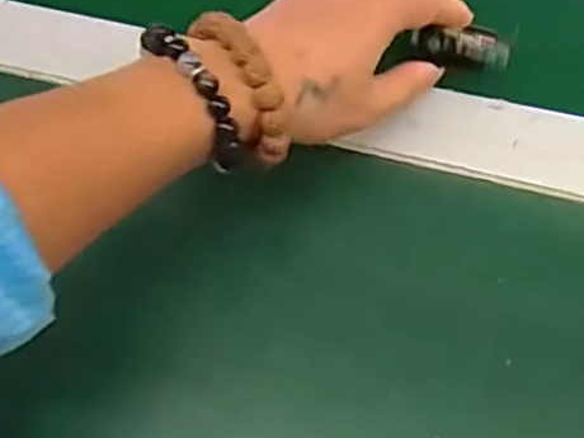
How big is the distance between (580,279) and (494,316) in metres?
0.04

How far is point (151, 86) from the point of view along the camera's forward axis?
1.148 ft

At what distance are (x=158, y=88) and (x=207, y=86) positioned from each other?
1.46 inches

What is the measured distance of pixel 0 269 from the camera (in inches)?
10.90

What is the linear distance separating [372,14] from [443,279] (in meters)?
0.13

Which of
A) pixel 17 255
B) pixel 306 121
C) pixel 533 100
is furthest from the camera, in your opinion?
pixel 533 100

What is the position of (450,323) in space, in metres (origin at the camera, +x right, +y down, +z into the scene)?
(0.072, 0.047, 0.367)

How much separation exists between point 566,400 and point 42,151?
0.799 feet

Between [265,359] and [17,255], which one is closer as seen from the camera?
[17,255]

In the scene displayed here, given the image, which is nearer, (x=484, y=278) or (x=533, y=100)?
(x=484, y=278)

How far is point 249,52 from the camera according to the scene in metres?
0.34

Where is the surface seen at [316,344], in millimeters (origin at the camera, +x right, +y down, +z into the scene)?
(11, 57, 371)

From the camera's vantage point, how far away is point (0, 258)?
0.27 meters

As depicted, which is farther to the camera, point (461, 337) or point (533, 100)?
point (533, 100)

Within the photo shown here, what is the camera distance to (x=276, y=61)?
1.141ft

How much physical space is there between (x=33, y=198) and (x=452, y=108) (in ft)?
0.71

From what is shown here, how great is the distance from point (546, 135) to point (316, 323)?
15.3cm

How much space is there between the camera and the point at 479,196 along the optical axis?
387 mm

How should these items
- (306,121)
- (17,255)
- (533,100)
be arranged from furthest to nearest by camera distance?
(533,100), (306,121), (17,255)

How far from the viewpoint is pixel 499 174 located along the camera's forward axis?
40.4 centimetres

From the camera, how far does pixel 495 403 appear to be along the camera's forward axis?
35.0 centimetres

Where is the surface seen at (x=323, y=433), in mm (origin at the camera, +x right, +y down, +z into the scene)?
(14, 92, 353)

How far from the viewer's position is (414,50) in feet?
1.44
